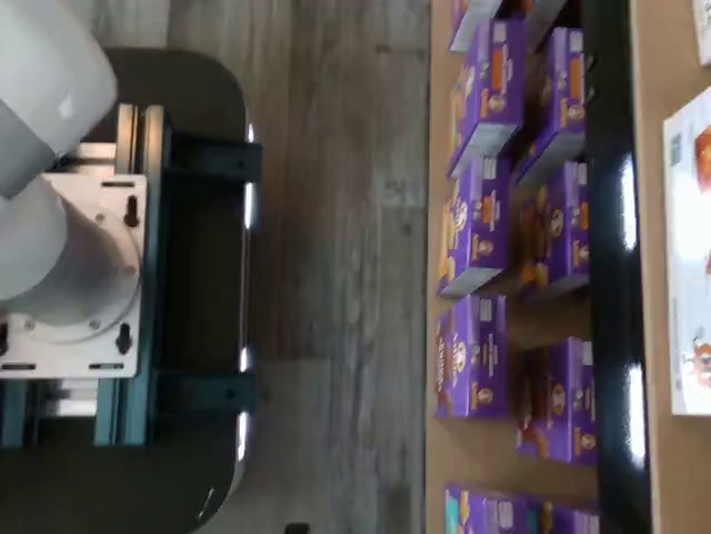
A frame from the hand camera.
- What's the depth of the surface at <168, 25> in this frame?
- It's roughly 111.2 cm from the lens.
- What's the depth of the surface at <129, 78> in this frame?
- It's roughly 74.0 cm from the lens.
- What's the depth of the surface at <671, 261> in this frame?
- It's roughly 31.5 cm from the lens.
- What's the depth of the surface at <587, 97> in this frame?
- It's roughly 40.2 cm from the lens.
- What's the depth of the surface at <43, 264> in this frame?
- It's roughly 46.7 cm from the lens.
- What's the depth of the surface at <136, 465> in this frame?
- It's roughly 66.1 cm from the lens.
